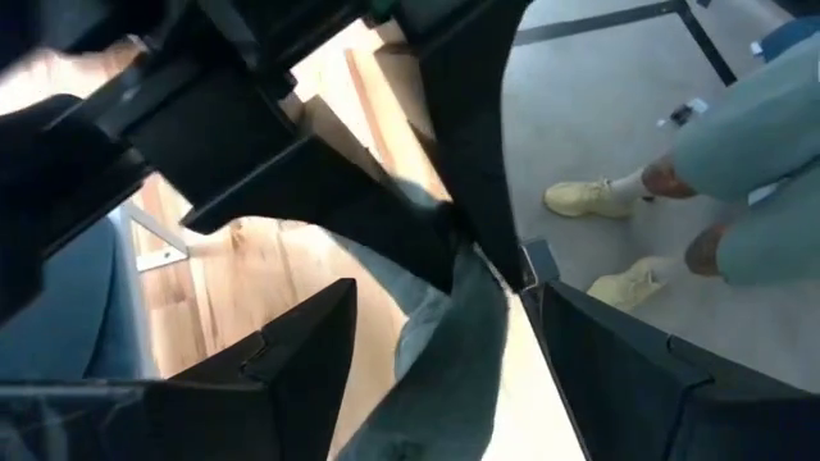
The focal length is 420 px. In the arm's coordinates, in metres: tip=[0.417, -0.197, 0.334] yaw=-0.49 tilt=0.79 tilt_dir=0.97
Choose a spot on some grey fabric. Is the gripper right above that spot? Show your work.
Grey fabric: at (449, 359)
Where the gripper would land: (451, 306)
Offset right in the picture: about -0.001 m
Offset up in the picture: about -0.014 m
Picture right, in the arm's axes = (cos(yaw), sin(yaw)) = (cos(-0.49), sin(-0.49)) = (0.882, -0.471)
Picture up, in the arm's axes = (-sin(yaw), cos(yaw)) = (0.471, 0.882)
Move = offset right * picture right + offset up * picture up = -0.001 * (0.882, -0.471) + (-0.014) * (0.471, 0.882) = (-0.007, -0.012) m
Target = tip + move = (0.417, -0.197) + (-0.007, -0.012) = (0.410, -0.209) m
Distance to move = sqrt((-0.007)^2 + (-0.012)^2) = 0.014 m
Lined up (within 0.02 m)? 0.014 < 0.02, so yes
